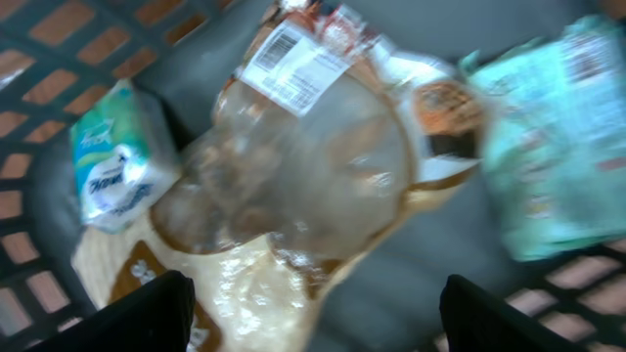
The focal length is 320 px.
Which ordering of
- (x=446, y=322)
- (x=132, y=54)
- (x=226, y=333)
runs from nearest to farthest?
(x=446, y=322) → (x=226, y=333) → (x=132, y=54)

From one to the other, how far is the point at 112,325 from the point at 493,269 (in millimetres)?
202

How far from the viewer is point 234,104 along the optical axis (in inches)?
6.86

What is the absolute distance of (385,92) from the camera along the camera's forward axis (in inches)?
6.09

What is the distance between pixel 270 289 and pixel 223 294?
0.02 m

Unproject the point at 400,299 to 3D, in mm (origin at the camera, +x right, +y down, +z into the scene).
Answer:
(55, 78, 201)

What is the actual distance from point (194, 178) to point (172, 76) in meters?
0.07

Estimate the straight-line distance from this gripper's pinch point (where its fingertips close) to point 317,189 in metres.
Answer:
0.06

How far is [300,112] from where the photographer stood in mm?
159

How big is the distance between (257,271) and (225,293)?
20mm

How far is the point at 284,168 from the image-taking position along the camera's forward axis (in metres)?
0.16

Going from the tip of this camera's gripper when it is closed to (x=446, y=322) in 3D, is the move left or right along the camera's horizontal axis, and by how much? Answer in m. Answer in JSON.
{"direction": "right", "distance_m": 0.040}

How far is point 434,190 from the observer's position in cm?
14.9

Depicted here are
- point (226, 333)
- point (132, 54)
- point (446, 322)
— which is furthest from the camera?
point (132, 54)

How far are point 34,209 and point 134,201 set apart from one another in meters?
0.11

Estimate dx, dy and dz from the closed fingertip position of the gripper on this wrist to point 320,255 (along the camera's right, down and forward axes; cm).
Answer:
(0.4, 0.2, 4.9)

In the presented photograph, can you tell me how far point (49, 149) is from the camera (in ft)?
0.65

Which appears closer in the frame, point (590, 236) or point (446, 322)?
point (446, 322)

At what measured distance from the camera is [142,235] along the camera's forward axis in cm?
16.7

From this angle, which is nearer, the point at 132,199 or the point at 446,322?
the point at 446,322

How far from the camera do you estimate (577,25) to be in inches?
6.99

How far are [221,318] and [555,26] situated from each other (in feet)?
0.80

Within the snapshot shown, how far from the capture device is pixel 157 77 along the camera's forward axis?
0.20m

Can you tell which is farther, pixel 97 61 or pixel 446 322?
pixel 97 61

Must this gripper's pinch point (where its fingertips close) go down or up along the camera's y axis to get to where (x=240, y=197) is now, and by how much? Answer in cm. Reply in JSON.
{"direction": "up", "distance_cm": 2.3}

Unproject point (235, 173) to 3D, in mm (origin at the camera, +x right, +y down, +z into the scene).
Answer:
(-41, -2, 168)

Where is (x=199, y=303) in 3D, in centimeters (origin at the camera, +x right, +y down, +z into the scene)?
(-5.5, 6.1, 15.2)
